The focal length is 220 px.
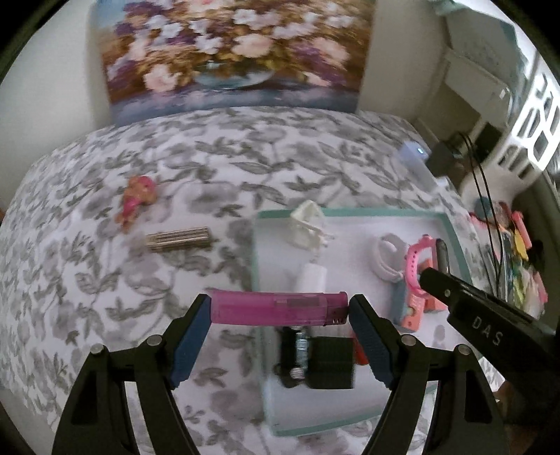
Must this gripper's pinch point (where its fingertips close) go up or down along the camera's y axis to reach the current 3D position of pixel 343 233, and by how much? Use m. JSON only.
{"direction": "up", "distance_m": 0.043}

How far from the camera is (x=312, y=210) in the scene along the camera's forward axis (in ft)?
0.727

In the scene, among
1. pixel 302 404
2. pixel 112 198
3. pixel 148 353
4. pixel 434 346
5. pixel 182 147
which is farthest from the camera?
pixel 182 147

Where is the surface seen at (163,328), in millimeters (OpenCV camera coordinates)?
(-126, 96, 198)

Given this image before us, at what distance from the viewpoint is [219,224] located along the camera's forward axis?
10.35 inches

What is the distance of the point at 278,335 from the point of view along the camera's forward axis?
0.679 feet

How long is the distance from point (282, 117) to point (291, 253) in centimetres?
30.2

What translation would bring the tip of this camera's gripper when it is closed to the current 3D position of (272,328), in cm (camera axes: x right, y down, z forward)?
(-0.7, 5.6, 8.0)

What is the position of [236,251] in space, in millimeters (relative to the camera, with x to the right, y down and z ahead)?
(-50, 13, 248)

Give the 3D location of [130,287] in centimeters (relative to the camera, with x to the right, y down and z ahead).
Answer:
(-18.2, 5.8, 21.4)

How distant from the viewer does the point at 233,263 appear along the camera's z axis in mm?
241

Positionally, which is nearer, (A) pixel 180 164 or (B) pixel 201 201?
(B) pixel 201 201

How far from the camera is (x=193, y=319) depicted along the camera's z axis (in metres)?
0.089

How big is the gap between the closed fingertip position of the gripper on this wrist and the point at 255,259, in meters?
0.116

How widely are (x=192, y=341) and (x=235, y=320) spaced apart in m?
0.036

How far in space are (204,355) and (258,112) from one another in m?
0.439

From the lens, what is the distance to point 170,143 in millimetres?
336

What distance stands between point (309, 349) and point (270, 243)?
0.129m

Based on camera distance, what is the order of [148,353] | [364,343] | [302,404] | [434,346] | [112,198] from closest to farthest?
[148,353]
[364,343]
[302,404]
[434,346]
[112,198]

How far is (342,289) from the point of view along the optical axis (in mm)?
231

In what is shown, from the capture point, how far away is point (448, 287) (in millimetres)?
114

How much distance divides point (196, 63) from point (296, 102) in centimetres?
24.3

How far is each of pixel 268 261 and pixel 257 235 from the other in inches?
1.45

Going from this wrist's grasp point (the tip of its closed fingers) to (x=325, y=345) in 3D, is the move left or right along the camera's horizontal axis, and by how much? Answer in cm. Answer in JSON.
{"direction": "right", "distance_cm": 4.3}

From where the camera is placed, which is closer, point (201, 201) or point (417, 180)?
point (201, 201)

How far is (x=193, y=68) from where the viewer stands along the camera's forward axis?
31.6 centimetres
